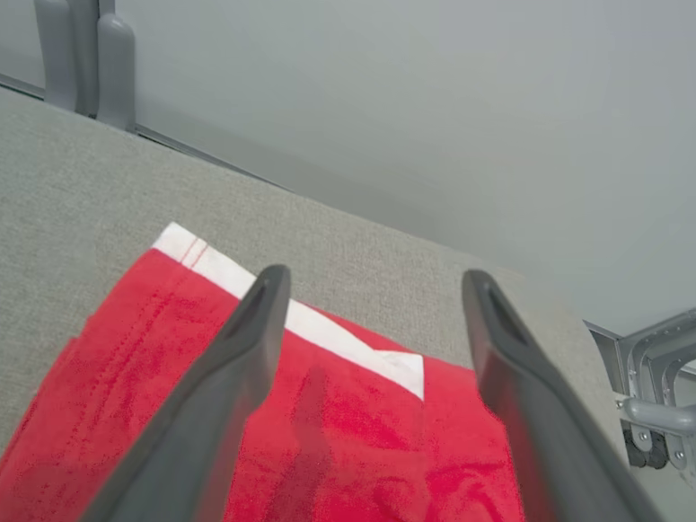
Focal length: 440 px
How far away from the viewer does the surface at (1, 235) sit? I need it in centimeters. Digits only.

22.1

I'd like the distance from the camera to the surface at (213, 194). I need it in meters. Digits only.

0.286

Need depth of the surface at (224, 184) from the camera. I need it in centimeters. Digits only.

29.5

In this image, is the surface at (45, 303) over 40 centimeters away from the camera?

no

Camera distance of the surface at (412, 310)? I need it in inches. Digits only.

11.5

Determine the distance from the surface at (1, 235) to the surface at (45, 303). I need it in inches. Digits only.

1.7

